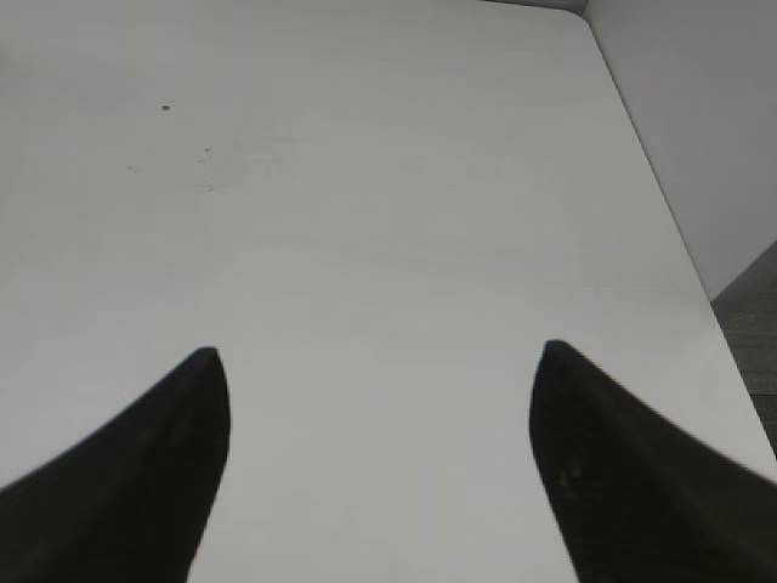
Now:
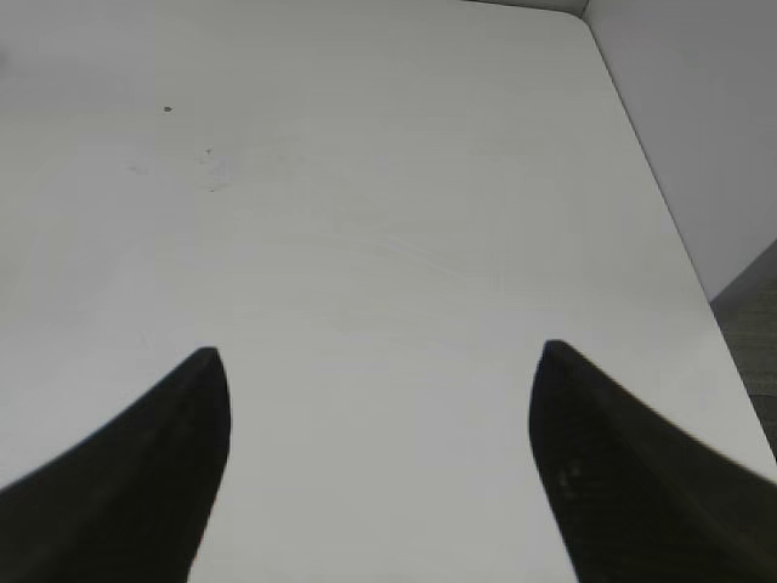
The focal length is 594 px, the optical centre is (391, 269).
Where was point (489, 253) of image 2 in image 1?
[489, 252]
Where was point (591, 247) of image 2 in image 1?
[591, 246]
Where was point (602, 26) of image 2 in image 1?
[602, 24]
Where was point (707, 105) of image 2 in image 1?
[707, 103]
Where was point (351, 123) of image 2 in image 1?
[350, 122]
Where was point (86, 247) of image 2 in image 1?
[84, 247]
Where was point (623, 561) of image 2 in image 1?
on the gripper
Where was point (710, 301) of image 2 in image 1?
[711, 301]
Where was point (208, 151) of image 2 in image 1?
[206, 150]
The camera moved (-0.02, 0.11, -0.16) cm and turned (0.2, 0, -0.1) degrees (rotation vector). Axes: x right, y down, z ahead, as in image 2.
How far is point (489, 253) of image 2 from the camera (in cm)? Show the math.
Match in image 1: (489, 252)
Lens distortion: small
Corrected for the turn = (489, 252) rotated by (-0.2, 0, 0.1) degrees = (489, 254)
Disparity in y = 254 − 253 = 1 px, too small to triangulate
Depth by eye ≈ 42.5 cm
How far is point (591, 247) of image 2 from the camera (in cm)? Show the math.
Match in image 1: (591, 246)
Lens distortion: small
Corrected for the turn = (591, 246) rotated by (-0.2, 0, 0.1) degrees = (591, 248)
Disparity in y = 248 − 247 = 1 px, too small to triangulate
Depth by eye ≈ 44.1 cm
